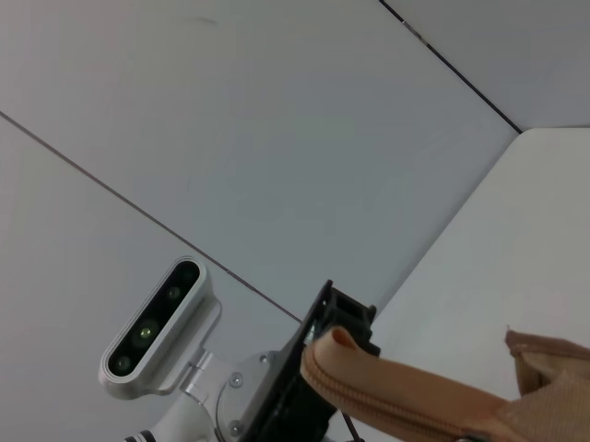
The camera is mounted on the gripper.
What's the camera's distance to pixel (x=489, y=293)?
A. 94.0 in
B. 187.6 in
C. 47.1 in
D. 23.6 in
D
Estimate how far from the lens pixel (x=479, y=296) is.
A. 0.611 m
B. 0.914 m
A
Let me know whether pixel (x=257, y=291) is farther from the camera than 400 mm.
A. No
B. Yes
B
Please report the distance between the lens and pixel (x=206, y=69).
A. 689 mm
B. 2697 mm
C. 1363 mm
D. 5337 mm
A
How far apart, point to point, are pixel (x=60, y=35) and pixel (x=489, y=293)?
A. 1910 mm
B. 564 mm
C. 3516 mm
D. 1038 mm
B
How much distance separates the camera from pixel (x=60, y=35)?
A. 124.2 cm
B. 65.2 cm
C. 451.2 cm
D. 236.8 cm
B
